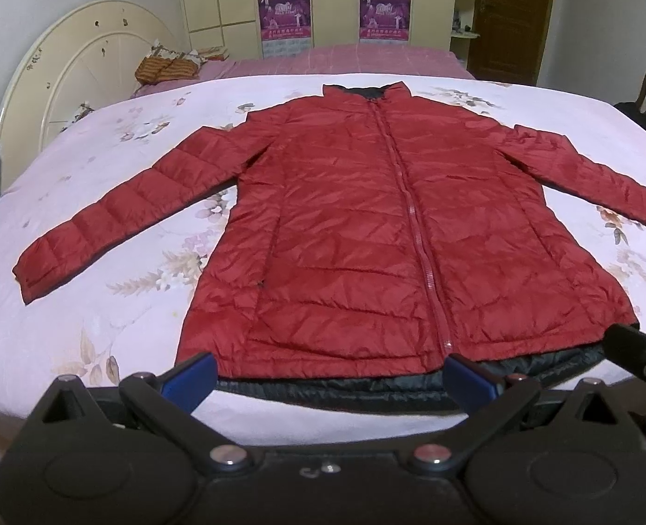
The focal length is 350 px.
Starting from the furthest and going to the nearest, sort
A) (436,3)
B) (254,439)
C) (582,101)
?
1. (436,3)
2. (582,101)
3. (254,439)

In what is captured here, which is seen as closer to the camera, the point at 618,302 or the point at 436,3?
the point at 618,302

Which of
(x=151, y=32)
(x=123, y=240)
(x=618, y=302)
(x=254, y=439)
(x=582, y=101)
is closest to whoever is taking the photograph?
(x=254, y=439)

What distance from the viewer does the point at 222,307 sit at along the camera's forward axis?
1.044 ft

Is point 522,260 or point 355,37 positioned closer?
point 522,260

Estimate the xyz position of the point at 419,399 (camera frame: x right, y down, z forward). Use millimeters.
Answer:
(78, 110, 257)

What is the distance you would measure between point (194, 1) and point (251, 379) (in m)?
2.78

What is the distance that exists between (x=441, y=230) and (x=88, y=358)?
403mm

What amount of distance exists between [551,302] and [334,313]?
22.3 cm

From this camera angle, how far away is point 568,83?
2326 mm

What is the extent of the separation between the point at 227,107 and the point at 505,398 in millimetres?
750

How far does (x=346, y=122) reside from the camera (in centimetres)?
56.7

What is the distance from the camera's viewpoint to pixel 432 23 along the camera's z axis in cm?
209.4

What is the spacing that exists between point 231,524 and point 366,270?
11.56 inches

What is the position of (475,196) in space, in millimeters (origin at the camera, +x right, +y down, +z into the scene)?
(194, -85, 410)

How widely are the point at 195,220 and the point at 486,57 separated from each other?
3.33m

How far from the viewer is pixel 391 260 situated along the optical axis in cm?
33.8

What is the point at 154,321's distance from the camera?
0.32 metres

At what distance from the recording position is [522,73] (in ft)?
8.74

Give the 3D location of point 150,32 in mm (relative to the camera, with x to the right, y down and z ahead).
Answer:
(-1044, -1392, 1564)

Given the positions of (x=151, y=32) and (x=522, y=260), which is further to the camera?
(x=151, y=32)

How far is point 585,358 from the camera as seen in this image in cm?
26.1

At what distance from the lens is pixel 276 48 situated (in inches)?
89.70
